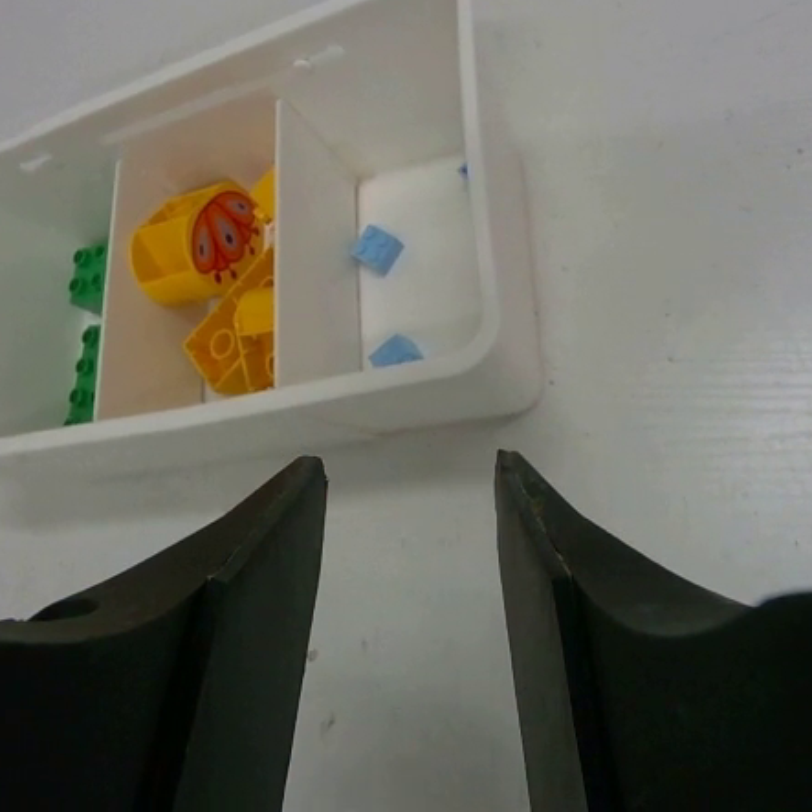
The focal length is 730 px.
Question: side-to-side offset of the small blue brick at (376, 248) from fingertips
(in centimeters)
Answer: 1.9 left

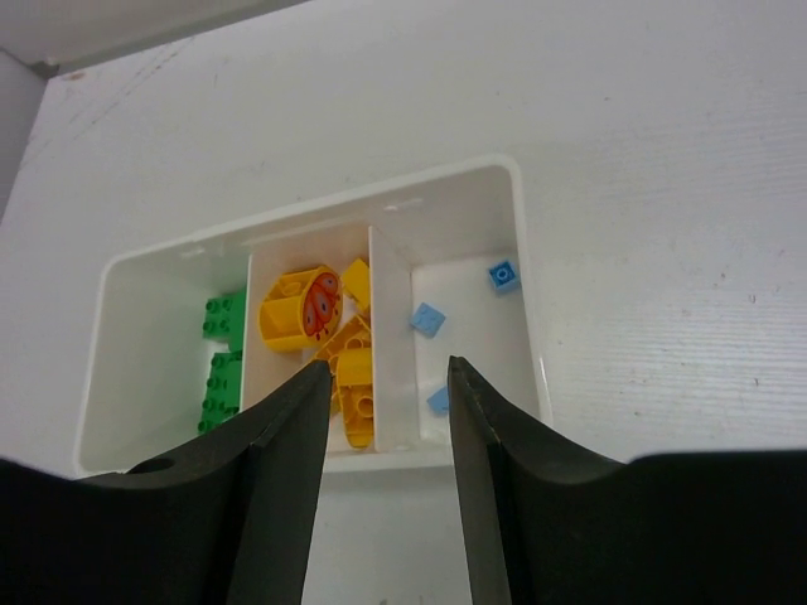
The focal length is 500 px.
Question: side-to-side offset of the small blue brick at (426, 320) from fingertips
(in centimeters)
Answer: 1.9 right

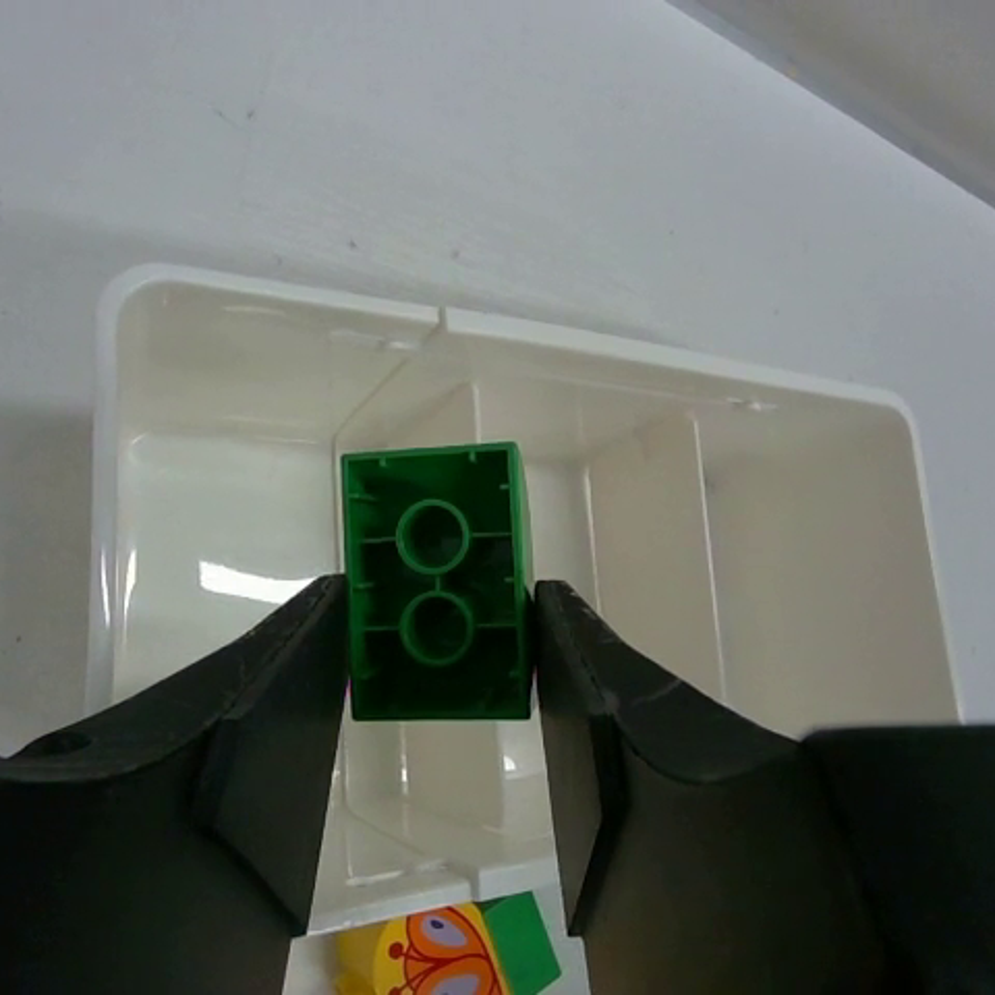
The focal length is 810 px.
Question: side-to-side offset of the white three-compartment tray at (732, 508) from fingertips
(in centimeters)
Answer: 11.7 right

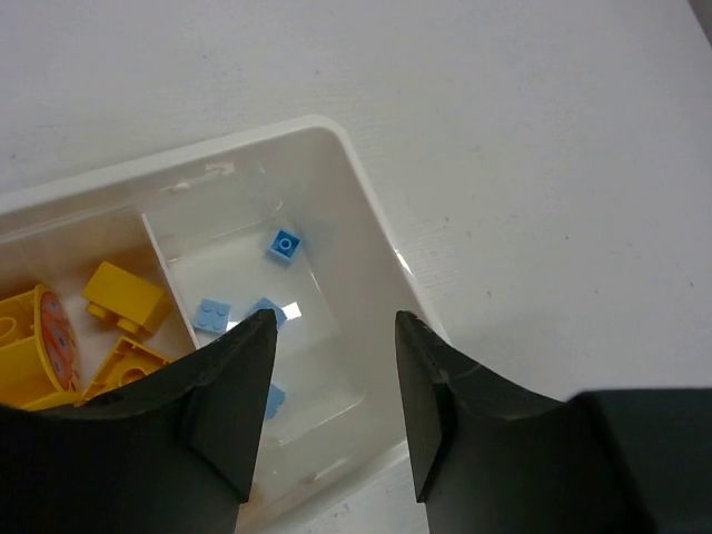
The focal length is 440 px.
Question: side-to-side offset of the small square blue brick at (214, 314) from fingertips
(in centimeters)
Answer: 7.0 left

